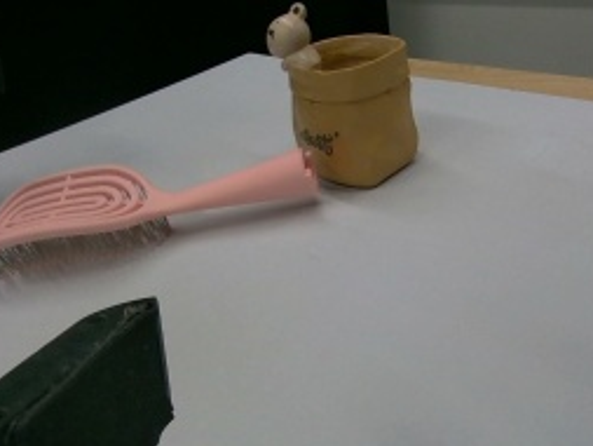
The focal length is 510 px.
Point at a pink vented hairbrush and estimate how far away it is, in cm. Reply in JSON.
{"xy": [87, 214], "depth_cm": 30.5}
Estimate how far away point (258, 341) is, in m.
0.237
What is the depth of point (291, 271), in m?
0.276
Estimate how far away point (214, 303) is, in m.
0.266
